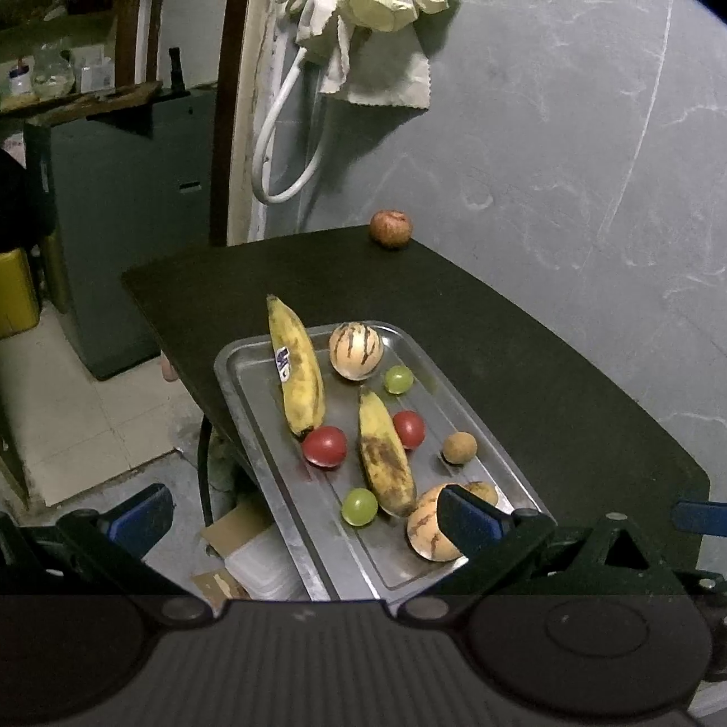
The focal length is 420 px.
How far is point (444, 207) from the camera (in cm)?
61.0
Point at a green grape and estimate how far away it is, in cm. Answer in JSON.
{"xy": [361, 506], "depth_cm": 27.1}
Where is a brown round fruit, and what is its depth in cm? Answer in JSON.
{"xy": [389, 225], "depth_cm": 59.2}
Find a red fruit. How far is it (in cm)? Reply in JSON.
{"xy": [407, 423], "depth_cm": 32.8}
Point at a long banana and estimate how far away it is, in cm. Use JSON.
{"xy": [293, 349], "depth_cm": 35.9}
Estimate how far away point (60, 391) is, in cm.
126.7
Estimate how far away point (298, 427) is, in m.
0.318
